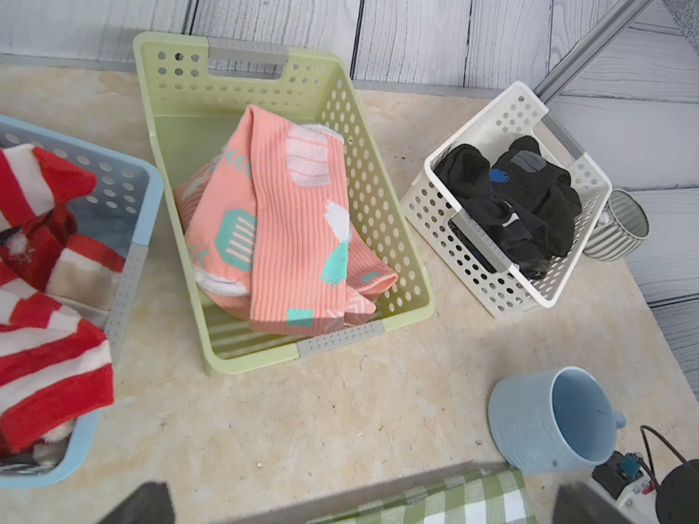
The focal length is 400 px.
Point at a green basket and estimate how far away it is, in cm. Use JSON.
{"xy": [197, 98], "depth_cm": 41.2}
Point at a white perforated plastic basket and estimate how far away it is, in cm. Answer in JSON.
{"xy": [516, 110], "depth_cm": 59.6}
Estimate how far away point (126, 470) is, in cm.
29.3
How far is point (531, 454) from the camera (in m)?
0.40
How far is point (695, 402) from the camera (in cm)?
62.3
